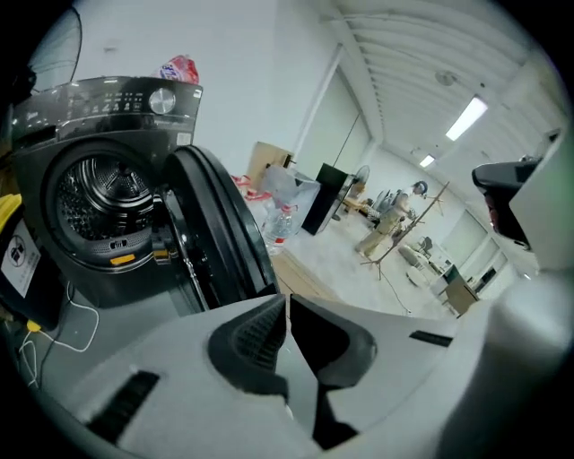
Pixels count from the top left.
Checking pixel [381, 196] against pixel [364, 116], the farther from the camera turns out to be pixel [364, 116].
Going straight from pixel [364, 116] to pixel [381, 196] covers 8.0 feet.
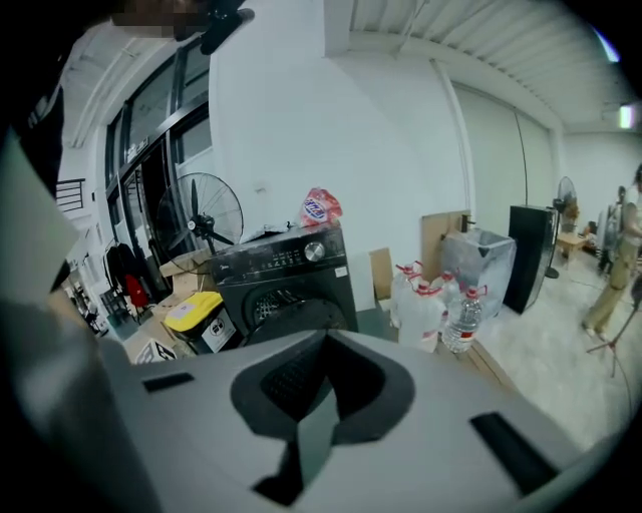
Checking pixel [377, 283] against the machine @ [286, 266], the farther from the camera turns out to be pixel [377, 283].
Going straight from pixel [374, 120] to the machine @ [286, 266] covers 4.5 feet.
